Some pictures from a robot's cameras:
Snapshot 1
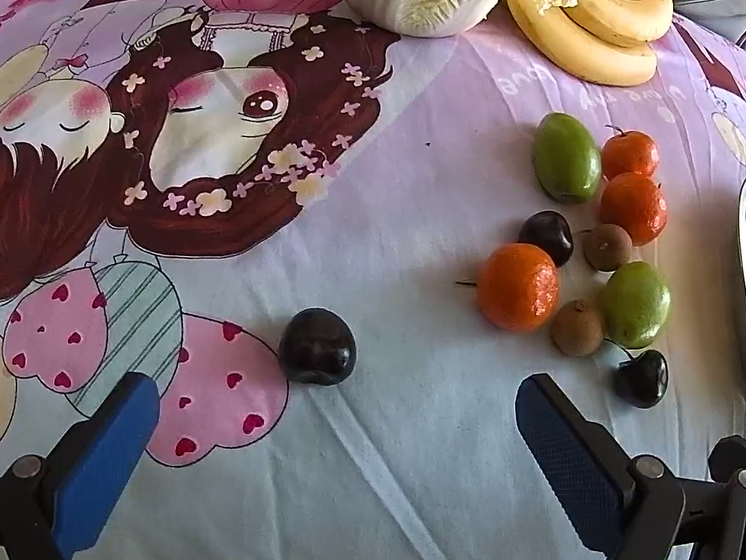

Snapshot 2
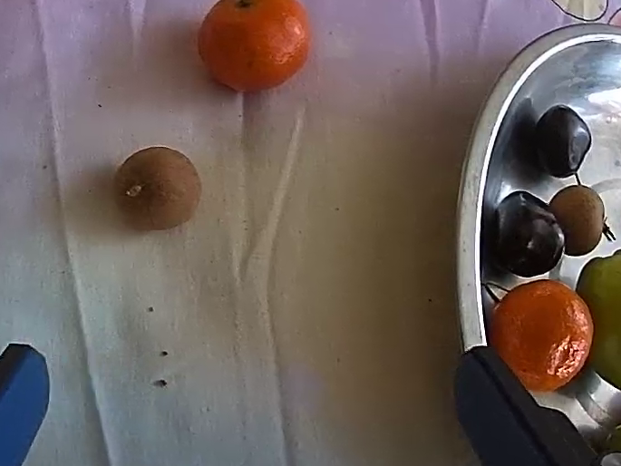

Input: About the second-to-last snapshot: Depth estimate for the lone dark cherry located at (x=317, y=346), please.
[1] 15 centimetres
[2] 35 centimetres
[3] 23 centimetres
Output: [1] 15 centimetres
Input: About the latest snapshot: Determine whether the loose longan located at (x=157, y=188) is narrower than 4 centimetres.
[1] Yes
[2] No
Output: [1] Yes
